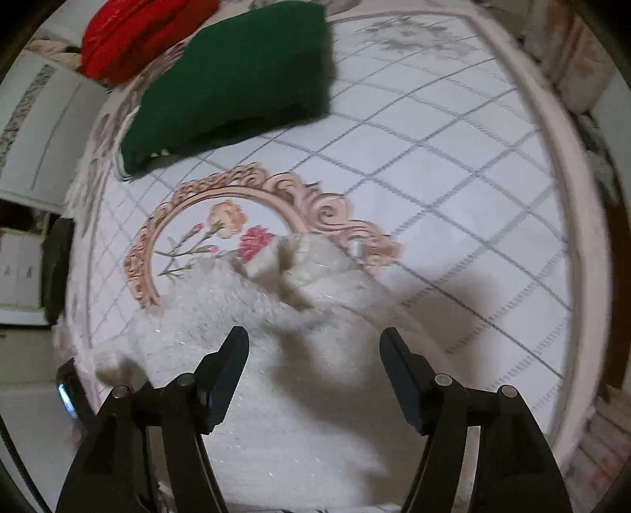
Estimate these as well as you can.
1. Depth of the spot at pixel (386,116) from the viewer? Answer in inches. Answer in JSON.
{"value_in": 7.4}
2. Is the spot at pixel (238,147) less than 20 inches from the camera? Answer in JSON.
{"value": true}
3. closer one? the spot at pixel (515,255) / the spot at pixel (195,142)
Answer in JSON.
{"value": "spot at pixel (515,255)"}
